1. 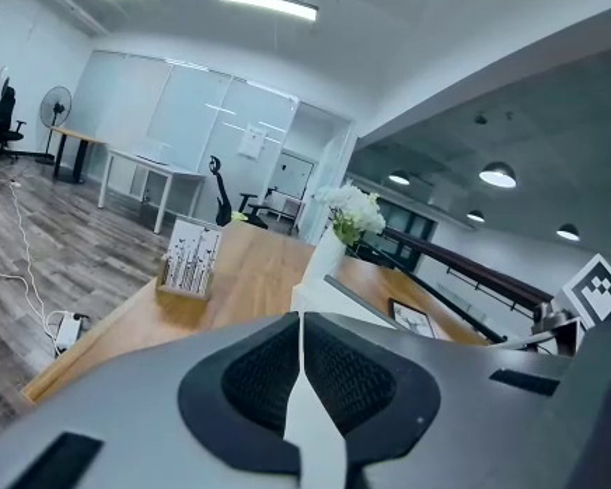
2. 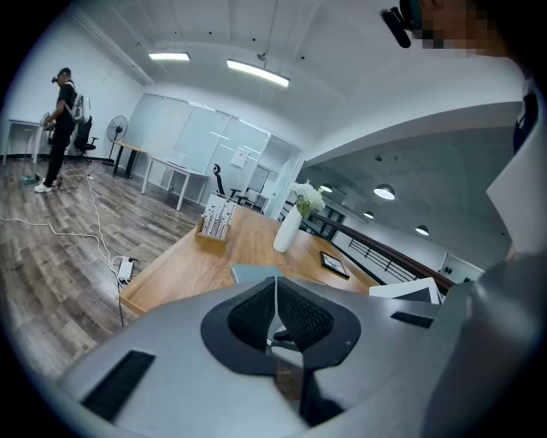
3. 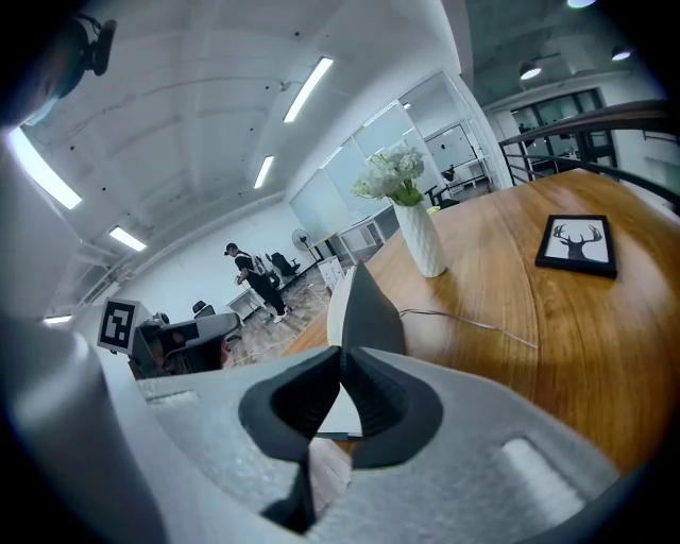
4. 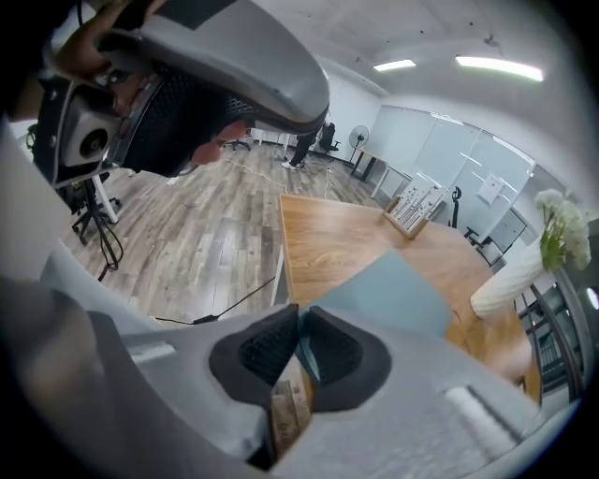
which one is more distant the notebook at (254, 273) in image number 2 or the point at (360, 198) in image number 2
point at (360, 198) in image number 2
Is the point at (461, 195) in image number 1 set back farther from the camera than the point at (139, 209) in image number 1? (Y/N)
Y
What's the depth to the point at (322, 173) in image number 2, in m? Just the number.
4.89
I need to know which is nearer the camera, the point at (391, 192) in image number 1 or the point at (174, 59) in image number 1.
point at (174, 59) in image number 1
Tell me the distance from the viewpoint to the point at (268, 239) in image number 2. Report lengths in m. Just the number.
0.61
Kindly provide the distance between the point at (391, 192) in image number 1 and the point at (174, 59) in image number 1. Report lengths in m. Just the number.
5.25
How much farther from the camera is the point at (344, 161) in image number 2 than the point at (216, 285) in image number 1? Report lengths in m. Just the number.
3.18
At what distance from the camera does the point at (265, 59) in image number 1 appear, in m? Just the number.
2.66
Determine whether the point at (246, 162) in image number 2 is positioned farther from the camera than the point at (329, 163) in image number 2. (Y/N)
N
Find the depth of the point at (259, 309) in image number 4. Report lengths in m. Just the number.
0.81
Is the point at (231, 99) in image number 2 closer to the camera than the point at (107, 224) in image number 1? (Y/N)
N
